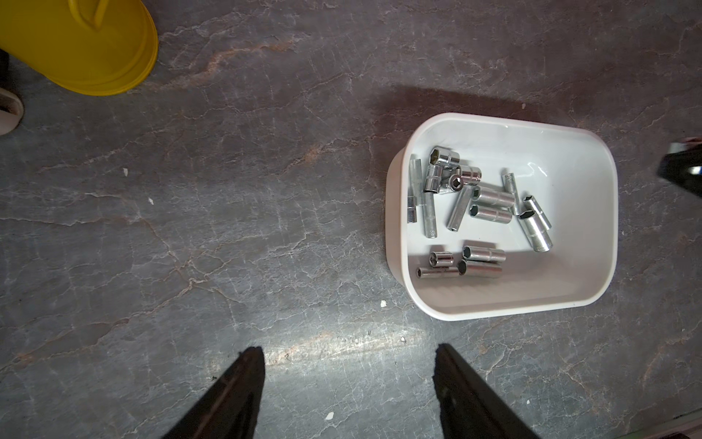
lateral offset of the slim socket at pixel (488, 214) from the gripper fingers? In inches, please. right by 6 in
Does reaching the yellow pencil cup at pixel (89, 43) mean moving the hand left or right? left
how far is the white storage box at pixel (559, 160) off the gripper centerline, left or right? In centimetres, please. right by 25 cm
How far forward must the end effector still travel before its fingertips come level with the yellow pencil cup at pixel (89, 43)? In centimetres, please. ~12 cm
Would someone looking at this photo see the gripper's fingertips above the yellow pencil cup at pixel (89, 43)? no
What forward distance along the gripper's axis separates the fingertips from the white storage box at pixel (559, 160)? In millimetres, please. ~223 mm
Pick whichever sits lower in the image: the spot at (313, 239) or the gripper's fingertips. the gripper's fingertips
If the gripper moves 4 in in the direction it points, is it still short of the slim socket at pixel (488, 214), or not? yes
